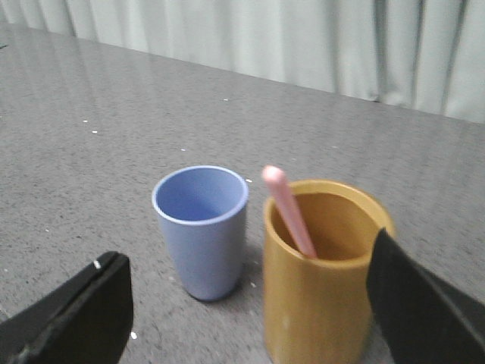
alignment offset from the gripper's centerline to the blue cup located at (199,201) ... left by 42 millimeters, down by 76 millimeters
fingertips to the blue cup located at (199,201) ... 235 millimeters
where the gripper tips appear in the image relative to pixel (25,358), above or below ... above
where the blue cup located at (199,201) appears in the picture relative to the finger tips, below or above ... above
